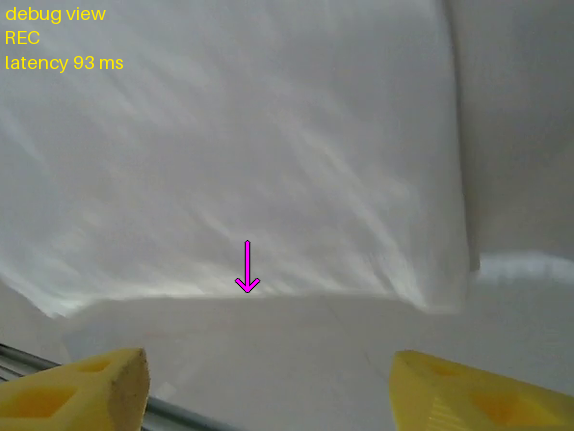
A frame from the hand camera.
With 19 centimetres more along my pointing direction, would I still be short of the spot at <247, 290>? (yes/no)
No.
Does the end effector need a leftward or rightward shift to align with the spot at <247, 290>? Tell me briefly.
Easy: left.
